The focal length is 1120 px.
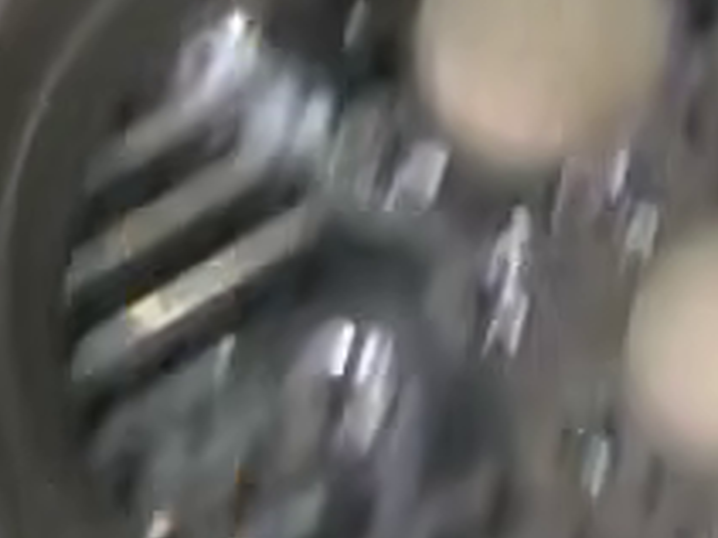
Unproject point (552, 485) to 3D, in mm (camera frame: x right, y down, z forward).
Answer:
(60, 66, 333)

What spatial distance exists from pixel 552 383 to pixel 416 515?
0.191ft

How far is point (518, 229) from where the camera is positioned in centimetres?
34.5

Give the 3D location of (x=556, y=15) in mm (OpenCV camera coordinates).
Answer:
(61, -76, 340)

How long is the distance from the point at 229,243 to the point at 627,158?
0.417 ft

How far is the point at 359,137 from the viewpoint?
0.345 m

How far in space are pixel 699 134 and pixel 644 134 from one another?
1.9 centimetres

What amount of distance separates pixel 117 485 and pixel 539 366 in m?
0.129

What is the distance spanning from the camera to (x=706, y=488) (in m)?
0.331

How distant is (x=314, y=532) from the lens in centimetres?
32.5

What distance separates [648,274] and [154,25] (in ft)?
0.546

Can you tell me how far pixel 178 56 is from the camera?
34.2 centimetres

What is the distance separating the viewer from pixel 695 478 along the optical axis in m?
0.331

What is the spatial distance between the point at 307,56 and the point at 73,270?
0.311 ft

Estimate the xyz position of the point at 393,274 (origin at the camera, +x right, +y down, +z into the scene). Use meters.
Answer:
(0.011, 0.002, 0.339)

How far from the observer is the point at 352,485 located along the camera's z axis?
12.94 inches

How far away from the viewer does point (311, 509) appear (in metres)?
0.326

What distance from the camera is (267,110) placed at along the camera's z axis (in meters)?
0.343
